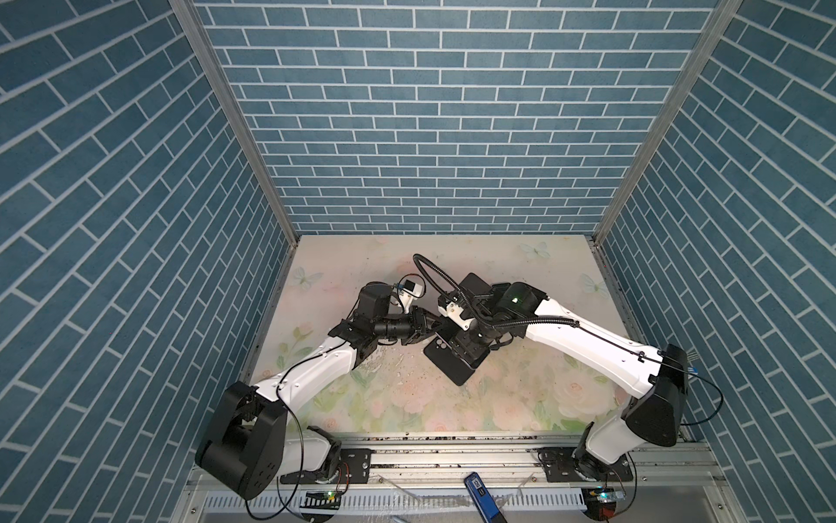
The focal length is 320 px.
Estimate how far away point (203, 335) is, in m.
0.779
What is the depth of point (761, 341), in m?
0.652
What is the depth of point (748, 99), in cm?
67.9
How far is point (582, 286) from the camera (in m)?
1.107
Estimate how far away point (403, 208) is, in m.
1.166
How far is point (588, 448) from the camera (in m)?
0.638
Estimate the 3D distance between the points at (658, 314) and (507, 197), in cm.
59.0
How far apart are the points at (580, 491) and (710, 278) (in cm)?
58.5
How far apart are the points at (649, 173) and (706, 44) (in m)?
0.339
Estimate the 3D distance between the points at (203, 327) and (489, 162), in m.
0.915
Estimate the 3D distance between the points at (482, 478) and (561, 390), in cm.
31.0
